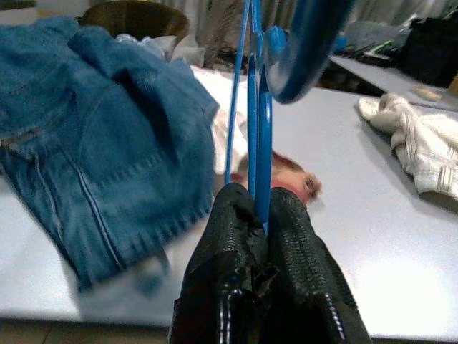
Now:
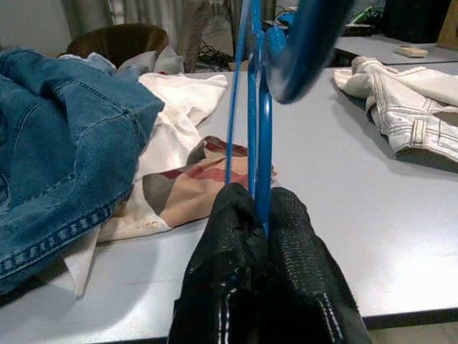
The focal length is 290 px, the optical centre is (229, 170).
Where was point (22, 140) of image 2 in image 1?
[94, 117]
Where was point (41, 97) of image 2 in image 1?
[113, 81]
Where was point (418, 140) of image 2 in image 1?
[445, 186]
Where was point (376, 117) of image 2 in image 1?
[402, 155]
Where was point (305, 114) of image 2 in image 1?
[335, 137]
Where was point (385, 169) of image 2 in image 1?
[411, 206]
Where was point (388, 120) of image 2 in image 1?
[417, 161]
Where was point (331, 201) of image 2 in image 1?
[367, 228]
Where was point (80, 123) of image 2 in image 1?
[173, 119]
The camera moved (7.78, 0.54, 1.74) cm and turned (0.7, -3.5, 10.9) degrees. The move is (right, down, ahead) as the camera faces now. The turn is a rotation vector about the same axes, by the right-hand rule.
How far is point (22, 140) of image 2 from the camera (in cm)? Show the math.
In image 1: (94, 117)
Lens distortion: small
Corrected for the turn = (94, 117) rotated by (-0.7, 3.5, -10.9) degrees = (108, 146)
Shift in x = 108 - 22 = 86 px
Pixels from centre = 108 - 229 = -121 px
Depth = (focal length * move right - pixels from centre * move ahead) / shift = (290 * 7.78 - (-121) * 1.74) / 86 = (2256.2 - (-210.54)) / 86 = 2466.74 / 86 = 28.7 cm
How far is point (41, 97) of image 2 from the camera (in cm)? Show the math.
In image 1: (113, 81)
Lens distortion: small
Corrected for the turn = (113, 81) rotated by (-0.7, 3.5, -10.9) degrees = (119, 108)
Shift in x = 119 - 41 = 78 px
Pixels from centre = 119 - 229 = -110 px
Depth = (focal length * move right - pixels from centre * move ahead) / shift = (290 * 7.78 - (-110) * 1.74) / 78 = (2256.2 - (-191.4)) / 78 = 2447.6 / 78 = 31.4 cm
